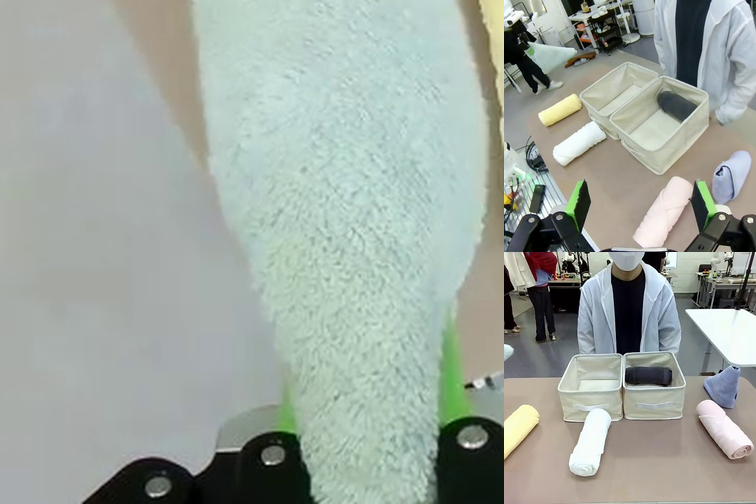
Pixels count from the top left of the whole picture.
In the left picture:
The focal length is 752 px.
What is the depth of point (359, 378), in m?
0.11
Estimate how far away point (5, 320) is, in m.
1.67
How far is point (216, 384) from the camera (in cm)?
162.8
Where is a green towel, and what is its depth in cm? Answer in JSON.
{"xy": [330, 115], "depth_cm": 13.1}
